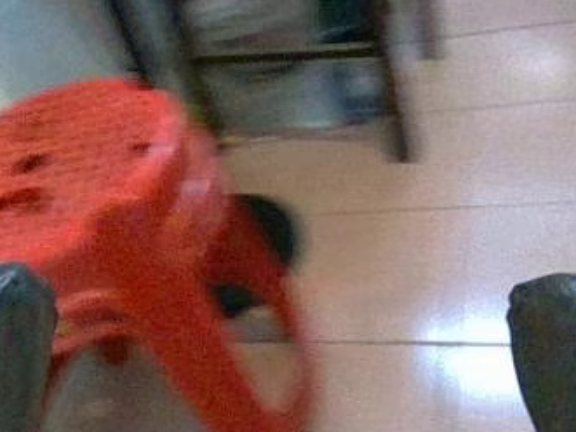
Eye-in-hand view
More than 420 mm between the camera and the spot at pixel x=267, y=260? yep
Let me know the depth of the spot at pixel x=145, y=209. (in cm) approx. 60.5 cm
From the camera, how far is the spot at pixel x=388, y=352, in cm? approx. 95.5 cm
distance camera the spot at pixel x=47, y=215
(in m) approx. 0.603 m
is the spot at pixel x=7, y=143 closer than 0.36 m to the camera nope
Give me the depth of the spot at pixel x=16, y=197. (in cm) approx. 64.9 cm
